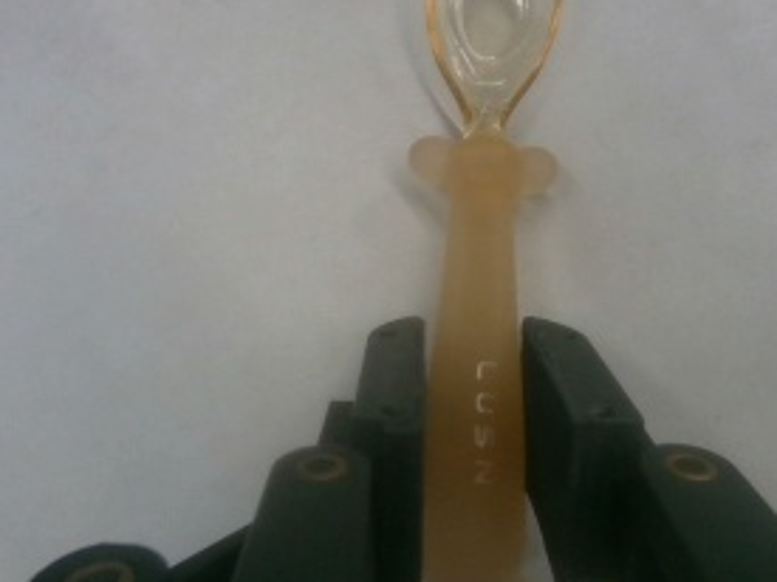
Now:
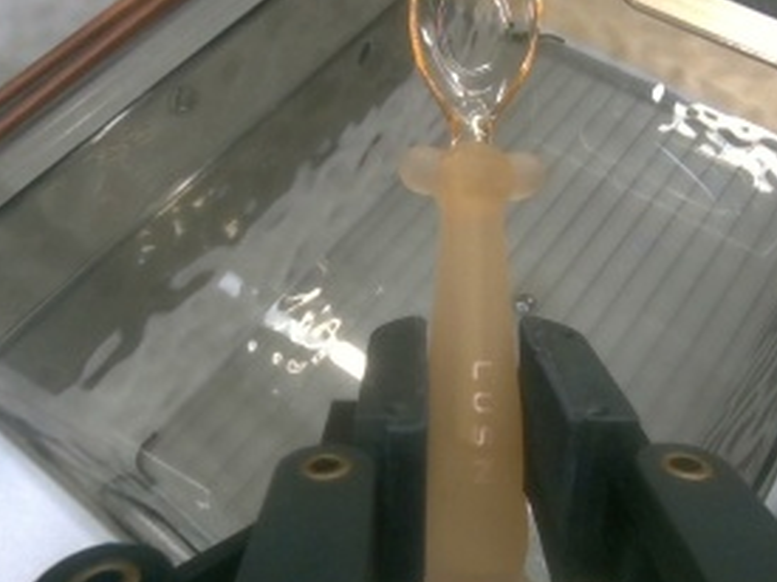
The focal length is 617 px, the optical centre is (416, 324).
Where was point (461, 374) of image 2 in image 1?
moved
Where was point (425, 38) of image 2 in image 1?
moved
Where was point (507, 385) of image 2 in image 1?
moved
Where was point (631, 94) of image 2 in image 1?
out of view
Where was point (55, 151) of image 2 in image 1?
out of view
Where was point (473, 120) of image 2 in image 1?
moved
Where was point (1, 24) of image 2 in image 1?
out of view
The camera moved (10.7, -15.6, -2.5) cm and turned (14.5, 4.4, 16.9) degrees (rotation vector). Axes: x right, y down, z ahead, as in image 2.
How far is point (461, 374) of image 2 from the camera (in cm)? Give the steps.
Same point in image 1: it moved, so can't triangulate
Depth ≈ 8.3 cm
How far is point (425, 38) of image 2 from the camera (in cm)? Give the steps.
Same point in image 1: it moved, so can't triangulate
Depth ≈ 11.7 cm
